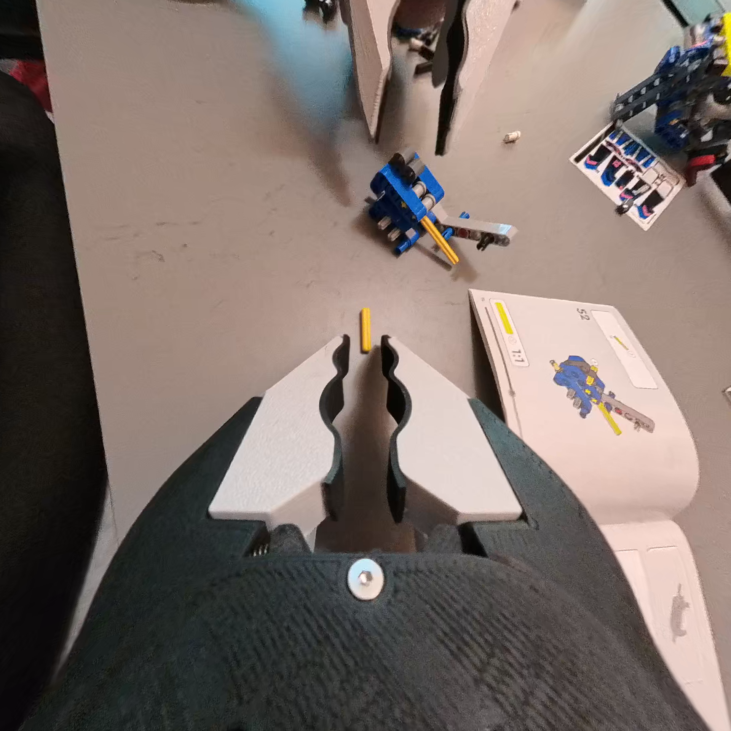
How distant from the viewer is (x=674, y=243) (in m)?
0.232

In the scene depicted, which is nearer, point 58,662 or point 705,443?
point 58,662

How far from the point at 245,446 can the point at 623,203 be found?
0.300 m

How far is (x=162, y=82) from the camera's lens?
176 millimetres

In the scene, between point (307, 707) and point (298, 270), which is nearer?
point (307, 707)

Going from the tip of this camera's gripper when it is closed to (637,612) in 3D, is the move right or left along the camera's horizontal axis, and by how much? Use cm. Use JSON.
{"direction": "right", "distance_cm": 4.4}

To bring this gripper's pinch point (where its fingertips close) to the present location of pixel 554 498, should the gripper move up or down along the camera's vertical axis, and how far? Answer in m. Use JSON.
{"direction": "down", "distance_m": 0.043}

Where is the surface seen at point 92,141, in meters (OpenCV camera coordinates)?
(-0.140, -0.115, 0.157)

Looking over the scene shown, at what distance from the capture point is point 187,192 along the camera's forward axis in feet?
0.528

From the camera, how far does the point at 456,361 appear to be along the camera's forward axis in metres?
0.167

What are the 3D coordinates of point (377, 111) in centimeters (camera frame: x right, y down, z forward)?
(0.6, -11.9, 14.4)

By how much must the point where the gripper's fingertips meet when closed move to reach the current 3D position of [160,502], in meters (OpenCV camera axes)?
(-0.043, 0.043, -0.088)

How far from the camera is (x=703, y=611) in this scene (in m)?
0.150

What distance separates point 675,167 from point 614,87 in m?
0.092

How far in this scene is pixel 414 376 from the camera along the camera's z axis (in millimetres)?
103

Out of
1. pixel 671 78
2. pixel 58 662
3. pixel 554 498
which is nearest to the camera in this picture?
pixel 554 498

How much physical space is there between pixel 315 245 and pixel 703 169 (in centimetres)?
33.5

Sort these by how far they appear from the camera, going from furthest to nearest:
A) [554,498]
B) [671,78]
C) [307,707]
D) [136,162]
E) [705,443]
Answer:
[671,78]
[705,443]
[136,162]
[554,498]
[307,707]

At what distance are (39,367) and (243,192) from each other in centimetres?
12.4

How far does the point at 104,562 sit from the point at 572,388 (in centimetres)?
22.1

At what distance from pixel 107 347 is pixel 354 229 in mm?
134

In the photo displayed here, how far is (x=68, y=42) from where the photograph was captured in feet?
0.557

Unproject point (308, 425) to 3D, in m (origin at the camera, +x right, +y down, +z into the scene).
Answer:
(-0.016, 0.016, 0.084)

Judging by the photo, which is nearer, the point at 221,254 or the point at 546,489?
the point at 546,489

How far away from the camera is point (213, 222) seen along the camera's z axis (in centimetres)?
15.9

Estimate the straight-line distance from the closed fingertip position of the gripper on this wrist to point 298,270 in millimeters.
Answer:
51

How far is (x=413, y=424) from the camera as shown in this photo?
0.084m
